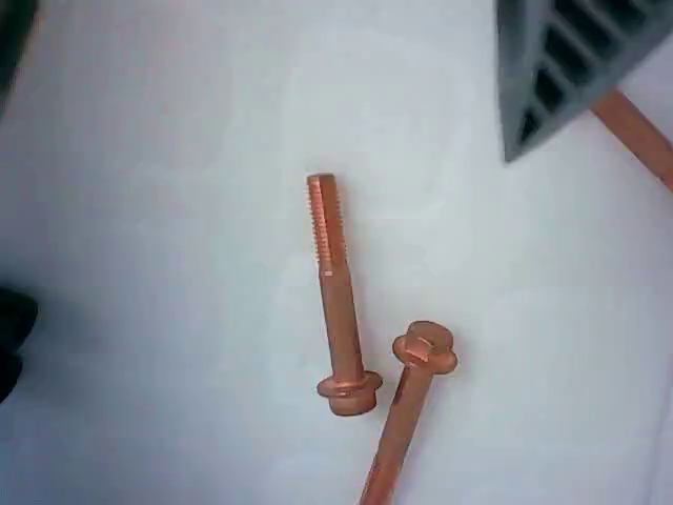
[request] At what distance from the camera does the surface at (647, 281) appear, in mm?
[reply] Approximately 200 mm.
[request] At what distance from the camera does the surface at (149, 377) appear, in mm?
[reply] Approximately 216 mm.
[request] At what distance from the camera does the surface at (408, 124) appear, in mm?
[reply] Approximately 203 mm.
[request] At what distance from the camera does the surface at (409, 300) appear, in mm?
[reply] Approximately 211 mm.
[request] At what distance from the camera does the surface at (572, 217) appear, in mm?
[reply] Approximately 202 mm.
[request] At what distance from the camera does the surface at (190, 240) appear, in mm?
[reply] Approximately 216 mm.
